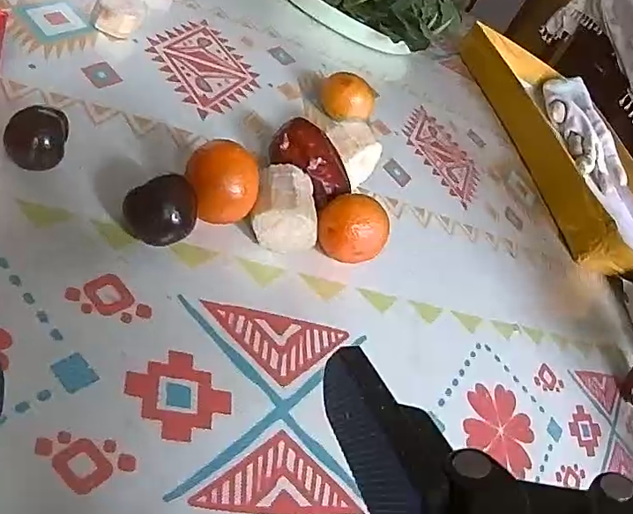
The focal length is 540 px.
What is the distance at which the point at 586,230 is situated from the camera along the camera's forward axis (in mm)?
384

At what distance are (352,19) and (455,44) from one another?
23.3cm

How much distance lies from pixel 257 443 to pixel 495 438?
12.3 centimetres

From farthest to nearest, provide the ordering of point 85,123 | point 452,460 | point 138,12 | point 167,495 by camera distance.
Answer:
point 138,12, point 85,123, point 167,495, point 452,460

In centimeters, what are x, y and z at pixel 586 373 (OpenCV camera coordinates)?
(17.7, 7.4, 31.2)

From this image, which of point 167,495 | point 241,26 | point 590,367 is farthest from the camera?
point 241,26

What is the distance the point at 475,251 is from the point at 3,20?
278 mm

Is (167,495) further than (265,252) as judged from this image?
No

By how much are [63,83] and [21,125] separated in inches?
2.47

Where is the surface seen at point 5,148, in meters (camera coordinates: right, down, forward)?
(-0.115, -0.040, 0.177)

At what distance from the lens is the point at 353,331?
0.746ft

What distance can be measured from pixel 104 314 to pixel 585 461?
0.863 feet

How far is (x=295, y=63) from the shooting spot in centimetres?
34.9

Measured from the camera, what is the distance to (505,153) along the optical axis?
445 mm

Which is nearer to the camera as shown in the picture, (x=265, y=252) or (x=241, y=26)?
(x=265, y=252)

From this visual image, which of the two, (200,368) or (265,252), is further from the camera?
(265,252)

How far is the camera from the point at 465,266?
303 mm

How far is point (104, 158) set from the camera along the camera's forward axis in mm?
211

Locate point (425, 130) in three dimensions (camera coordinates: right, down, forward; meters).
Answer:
(0.082, -0.088, 0.384)

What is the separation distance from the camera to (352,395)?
3.83 inches

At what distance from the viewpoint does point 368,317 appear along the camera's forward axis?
0.237 metres

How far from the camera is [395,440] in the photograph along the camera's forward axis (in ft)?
0.278

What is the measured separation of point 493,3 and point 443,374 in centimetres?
304.7
